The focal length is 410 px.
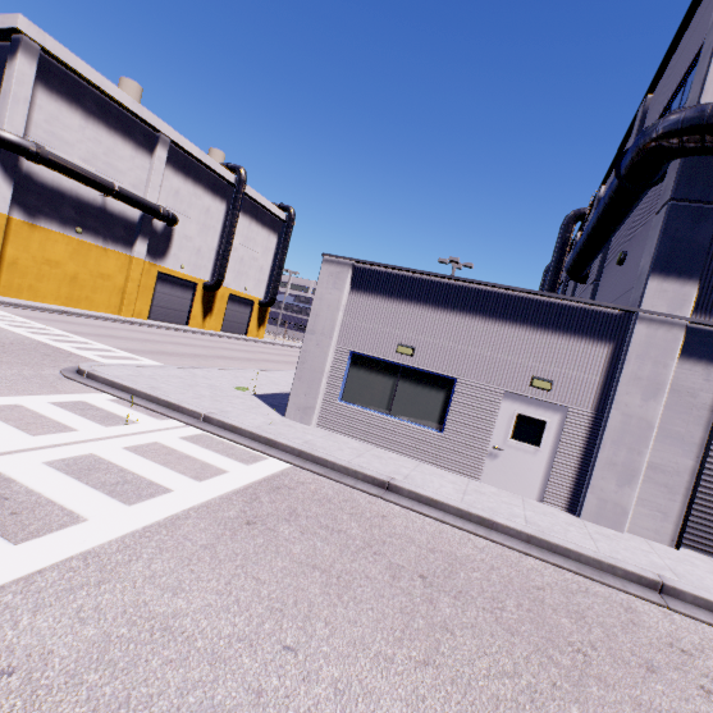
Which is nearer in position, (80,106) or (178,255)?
(80,106)

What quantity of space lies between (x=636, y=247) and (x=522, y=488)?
25.4 feet

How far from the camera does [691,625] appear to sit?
6238 millimetres

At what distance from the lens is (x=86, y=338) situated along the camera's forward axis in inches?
762

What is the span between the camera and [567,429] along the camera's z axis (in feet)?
32.0

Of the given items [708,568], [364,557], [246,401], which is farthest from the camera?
[246,401]

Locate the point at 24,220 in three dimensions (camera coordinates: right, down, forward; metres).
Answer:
(-21.08, -8.60, 26.20)

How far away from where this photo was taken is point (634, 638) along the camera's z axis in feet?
18.0

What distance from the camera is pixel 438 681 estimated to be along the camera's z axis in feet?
12.7

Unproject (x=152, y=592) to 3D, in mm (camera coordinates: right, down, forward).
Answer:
(-2079, 2409, 4130)

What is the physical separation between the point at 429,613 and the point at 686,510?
7.44 meters

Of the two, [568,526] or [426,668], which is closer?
[426,668]

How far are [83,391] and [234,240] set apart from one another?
37.0 metres

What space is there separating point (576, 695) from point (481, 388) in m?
6.93

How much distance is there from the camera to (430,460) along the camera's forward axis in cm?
1081

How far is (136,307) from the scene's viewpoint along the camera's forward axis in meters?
35.2

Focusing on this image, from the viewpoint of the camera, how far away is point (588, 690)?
4265 millimetres

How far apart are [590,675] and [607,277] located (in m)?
14.2

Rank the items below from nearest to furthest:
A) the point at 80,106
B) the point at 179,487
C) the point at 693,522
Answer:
the point at 179,487
the point at 693,522
the point at 80,106

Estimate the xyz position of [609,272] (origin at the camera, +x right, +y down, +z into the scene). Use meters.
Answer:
(9.24, -3.06, 15.01)

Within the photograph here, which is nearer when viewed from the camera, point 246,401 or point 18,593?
point 18,593

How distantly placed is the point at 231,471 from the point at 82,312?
26704mm

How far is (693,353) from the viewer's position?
9015 mm
